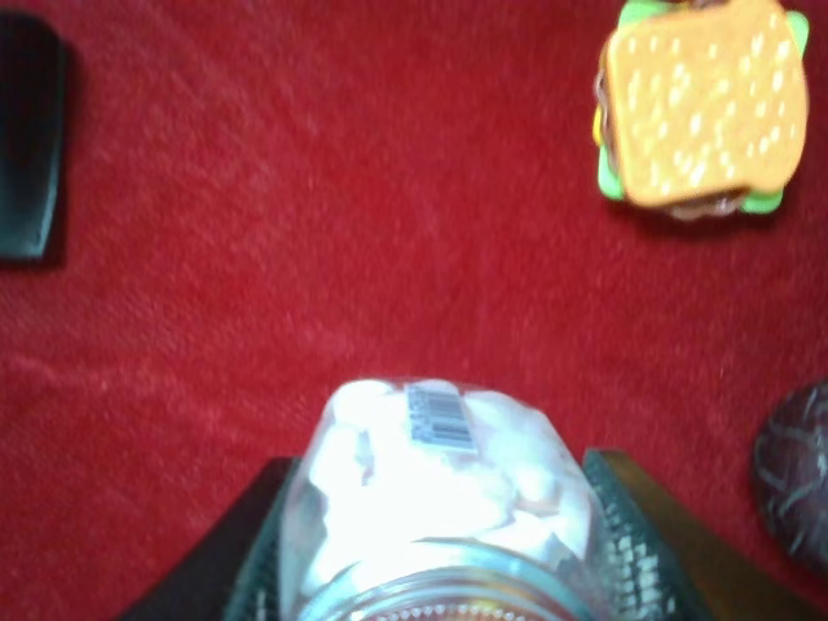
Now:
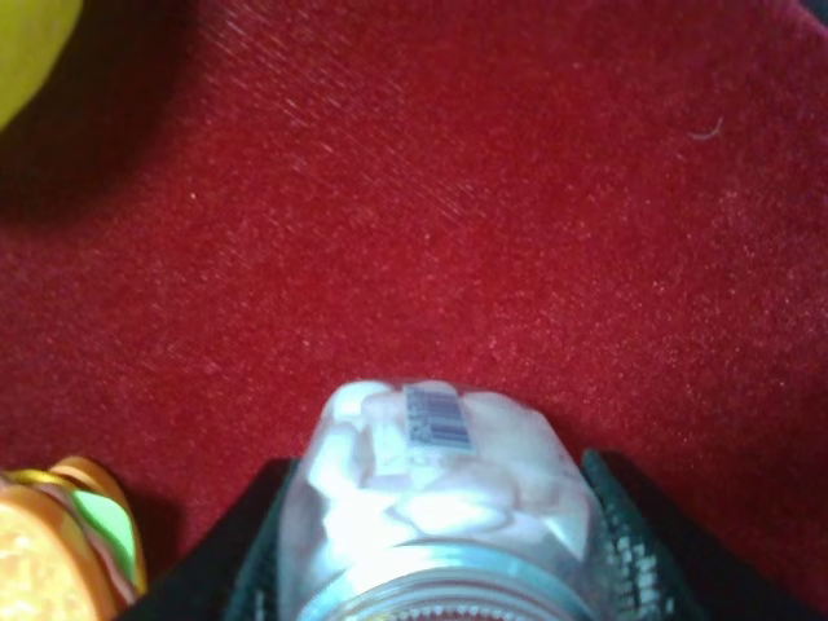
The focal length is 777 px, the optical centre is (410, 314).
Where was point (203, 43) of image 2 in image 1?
out of view
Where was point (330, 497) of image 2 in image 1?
moved
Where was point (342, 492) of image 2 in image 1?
moved
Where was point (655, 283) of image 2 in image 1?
out of view
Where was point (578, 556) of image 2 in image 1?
moved
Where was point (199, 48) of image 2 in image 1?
out of view
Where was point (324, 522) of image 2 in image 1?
moved
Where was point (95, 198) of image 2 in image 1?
out of view
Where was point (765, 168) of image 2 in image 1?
out of view
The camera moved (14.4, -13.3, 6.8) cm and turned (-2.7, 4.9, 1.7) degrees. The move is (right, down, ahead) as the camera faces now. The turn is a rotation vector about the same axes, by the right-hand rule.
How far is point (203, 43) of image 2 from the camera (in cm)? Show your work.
Match in image 1: out of view, so can't triangulate
Estimated depth ≈ 15.8 cm
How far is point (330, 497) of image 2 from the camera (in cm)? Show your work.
Match in image 1: it moved, so can't triangulate
Estimated depth ≈ 9.7 cm
